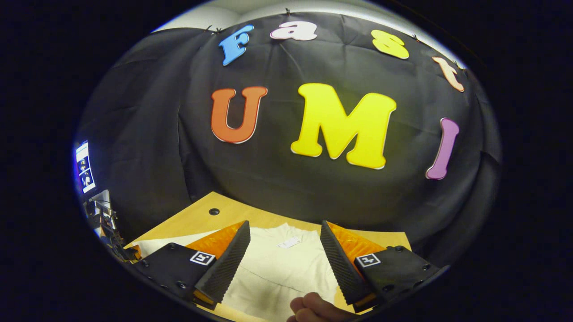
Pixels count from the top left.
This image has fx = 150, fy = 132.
The depth at point (345, 213) is 61.8 cm.
The depth at point (354, 162) is 54.1 cm.
The depth at point (275, 96) is 56.3 cm.
The depth at point (242, 180) is 73.1 cm.
